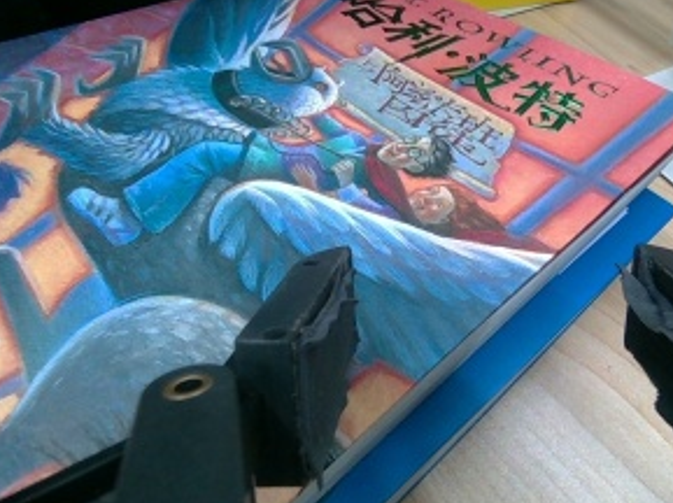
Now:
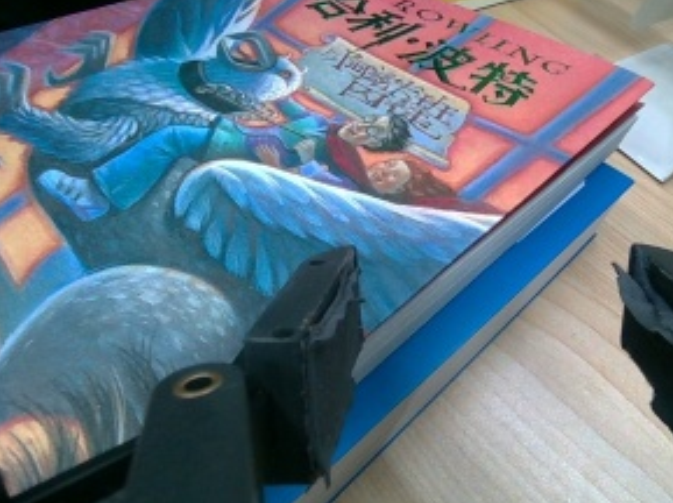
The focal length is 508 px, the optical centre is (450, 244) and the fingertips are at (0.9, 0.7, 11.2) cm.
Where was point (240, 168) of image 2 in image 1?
[276, 189]
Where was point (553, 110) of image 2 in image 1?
[602, 137]
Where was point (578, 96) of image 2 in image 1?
[628, 122]
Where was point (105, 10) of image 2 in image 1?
[138, 13]
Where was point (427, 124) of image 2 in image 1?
[470, 148]
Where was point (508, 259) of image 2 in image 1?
[551, 292]
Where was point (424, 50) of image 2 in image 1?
[465, 64]
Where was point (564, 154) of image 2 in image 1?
[615, 187]
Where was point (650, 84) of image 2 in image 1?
out of view
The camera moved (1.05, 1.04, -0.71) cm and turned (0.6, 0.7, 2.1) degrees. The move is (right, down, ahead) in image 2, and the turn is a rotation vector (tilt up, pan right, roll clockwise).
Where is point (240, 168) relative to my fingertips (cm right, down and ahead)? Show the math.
Same point in image 1: (276, 189)
Lens distortion: small
Corrected for the turn = (276, 189) rotated by (-0.6, -0.7, -2.1) degrees = (267, 201)
Parallax in y = 201 - 168 = 33 px
Pixels from centre = 201 - 244 = -43 px
Depth = (focal length * move down - pixels from centre * move ahead) / parallax = (508 * 1.04 - (-43) * (-0.71)) / 33 = (528.32 - 30.53) / 33 = 497.79 / 33 = 15.1 cm
Right of the camera = (x - centre x) * depth / focal length = (240 - 450) * 15.1 / 508 = -6.2 cm
Down from the camera = (y - centre y) * depth / focal length = (168 - 244) * 15.1 / 508 = -2.3 cm
From the fingertips = (right, down, depth) - fingertips = (-6.2, -2.3, 15.1) - (0.9, 0.7, 11.2) = (-7.1, -3.0, 3.9) cm
Between the fingers? no
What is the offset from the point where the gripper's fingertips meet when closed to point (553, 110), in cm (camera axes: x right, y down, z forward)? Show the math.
Same point in image 1: (602, 137)
Lens distortion: small
Corrected for the turn = (602, 137) rotated by (-0.6, -0.7, -2.1) degrees = (591, 138)
Parallax in x = 591 - 553 = 38 px
Pixels from centre = 591 - 450 = 141 px
Depth = (focal length * move right - pixels from centre * move ahead) / parallax = (508 * 1.05 - 141 * (-0.71)) / 38 = (533.4 - (-100.11)) / 38 = 633.51 / 38 = 16.7 cm
Right of the camera = (x - centre x) * depth / focal length = (553 - 450) * 16.7 / 508 = 3.4 cm
Down from the camera = (y - centre y) * depth / focal length = (110 - 244) * 16.7 / 508 = -4.4 cm
From the fingertips = (right, down, depth) - fingertips = (3.4, -4.4, 16.7) - (0.9, 0.7, 11.2) = (2.5, -5.1, 5.5) cm
Between the fingers? no
